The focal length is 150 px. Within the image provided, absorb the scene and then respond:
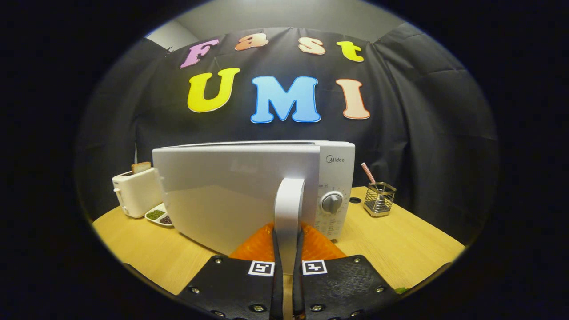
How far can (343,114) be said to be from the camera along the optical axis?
2.181 feet

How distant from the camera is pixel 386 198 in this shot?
0.39 metres

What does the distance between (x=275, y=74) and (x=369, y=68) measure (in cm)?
63.6

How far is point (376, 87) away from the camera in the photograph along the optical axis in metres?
0.64

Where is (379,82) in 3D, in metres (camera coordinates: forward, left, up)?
(0.623, -0.567, 0.600)

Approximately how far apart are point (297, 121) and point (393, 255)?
2.222 ft

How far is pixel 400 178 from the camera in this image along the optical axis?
63.3cm

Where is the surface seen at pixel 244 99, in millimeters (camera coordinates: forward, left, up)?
(625, 219, 373)

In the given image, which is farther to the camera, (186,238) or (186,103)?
(186,103)

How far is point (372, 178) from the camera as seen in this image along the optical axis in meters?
0.43

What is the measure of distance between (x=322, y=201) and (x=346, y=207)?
0.191 feet

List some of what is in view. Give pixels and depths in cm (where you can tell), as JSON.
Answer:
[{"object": "round knob", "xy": [332, 202], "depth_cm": 23.1}, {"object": "wooden table", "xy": [413, 249]}, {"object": "white toaster", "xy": [133, 193]}, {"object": "white microwave", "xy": [336, 178], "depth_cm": 23.2}, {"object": "wire-mesh holder", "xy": [379, 198]}]

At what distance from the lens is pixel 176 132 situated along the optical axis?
60.2cm

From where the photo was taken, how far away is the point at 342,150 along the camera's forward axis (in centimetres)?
22.3

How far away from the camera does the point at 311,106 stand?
0.65 meters

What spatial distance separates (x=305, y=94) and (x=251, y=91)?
26.8 centimetres

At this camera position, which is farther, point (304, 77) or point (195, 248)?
point (304, 77)
